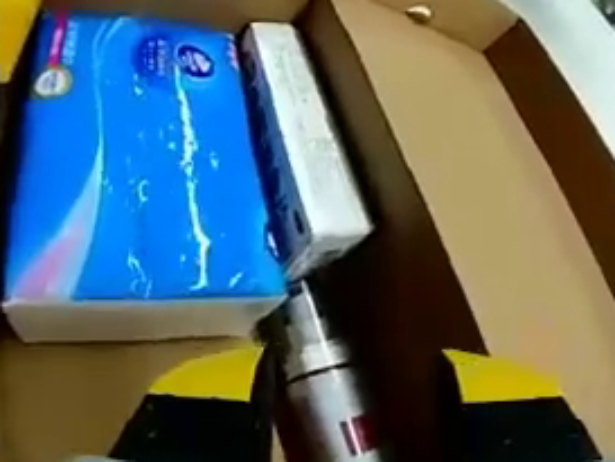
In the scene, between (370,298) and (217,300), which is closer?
(217,300)

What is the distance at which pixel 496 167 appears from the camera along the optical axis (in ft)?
0.71

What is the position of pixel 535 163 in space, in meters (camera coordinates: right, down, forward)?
(0.132, -0.036, 0.252)

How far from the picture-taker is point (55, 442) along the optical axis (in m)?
0.15

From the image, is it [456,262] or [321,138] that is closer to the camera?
[456,262]

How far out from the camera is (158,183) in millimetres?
161

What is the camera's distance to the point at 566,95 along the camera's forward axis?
260 millimetres

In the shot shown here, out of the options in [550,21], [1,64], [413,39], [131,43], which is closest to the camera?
[1,64]

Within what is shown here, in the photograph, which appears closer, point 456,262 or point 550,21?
point 456,262

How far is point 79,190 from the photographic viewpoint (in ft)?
0.48

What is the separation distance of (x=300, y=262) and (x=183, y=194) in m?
0.05

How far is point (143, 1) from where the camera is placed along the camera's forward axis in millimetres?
189

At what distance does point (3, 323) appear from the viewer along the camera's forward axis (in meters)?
0.16

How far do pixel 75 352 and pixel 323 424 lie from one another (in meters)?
0.10

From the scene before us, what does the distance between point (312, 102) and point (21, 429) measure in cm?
18.3

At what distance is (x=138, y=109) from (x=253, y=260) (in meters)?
0.07

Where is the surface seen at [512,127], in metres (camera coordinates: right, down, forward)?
(0.123, -0.059, 0.261)

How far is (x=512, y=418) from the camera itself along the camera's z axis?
7.3cm

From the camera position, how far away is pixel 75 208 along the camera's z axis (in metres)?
0.14

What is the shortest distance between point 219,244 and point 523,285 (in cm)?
11.8

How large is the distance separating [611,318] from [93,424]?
25.0 centimetres

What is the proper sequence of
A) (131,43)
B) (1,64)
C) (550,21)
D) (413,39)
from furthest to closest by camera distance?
(550,21) > (413,39) > (131,43) > (1,64)

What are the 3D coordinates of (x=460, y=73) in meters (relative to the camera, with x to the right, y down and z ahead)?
(0.089, -0.090, 0.255)
